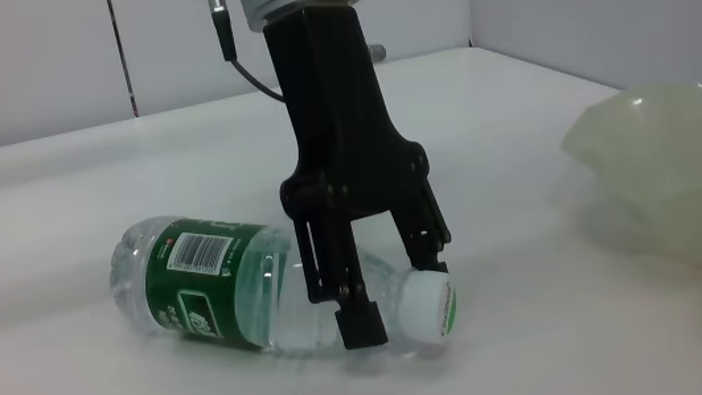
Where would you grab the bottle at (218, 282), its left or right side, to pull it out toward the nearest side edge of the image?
Left
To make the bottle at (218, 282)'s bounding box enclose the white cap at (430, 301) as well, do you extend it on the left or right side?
Right
